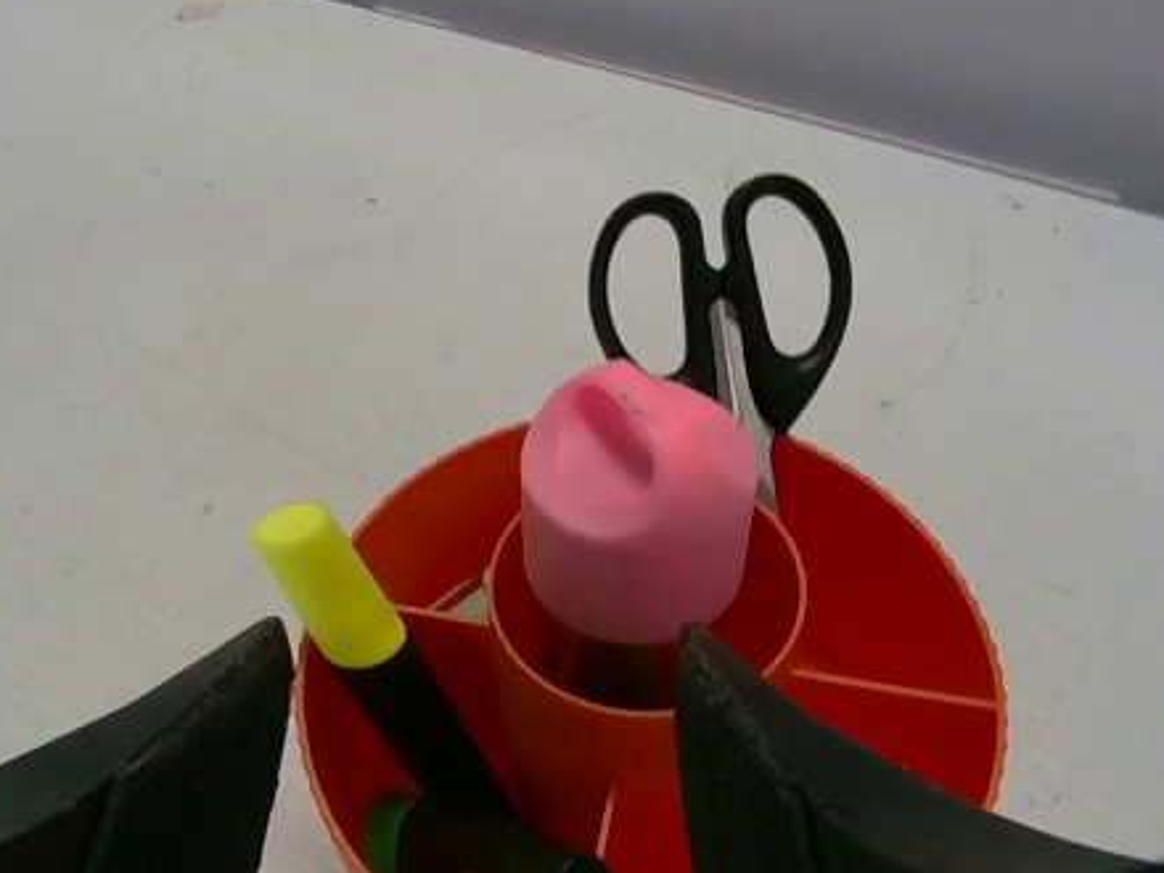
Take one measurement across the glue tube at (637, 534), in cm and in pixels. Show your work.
Real span ≈ 3.9 cm
Edges: (522, 534), (747, 534)
Apparent span = 747 − 522 = 225 px
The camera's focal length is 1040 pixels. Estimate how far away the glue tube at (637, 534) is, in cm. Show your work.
Depth = focal length × real span ÷ apparent span = 1040 × 3.9 ÷ 225 = 18.0 cm
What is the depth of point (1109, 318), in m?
0.423
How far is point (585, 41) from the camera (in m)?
0.619
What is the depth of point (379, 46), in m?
0.617
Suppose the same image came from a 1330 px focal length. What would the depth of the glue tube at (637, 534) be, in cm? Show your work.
Depth = focal length × real span ÷ apparent span = 1330 × 3.9 ÷ 225 = 23.1 cm
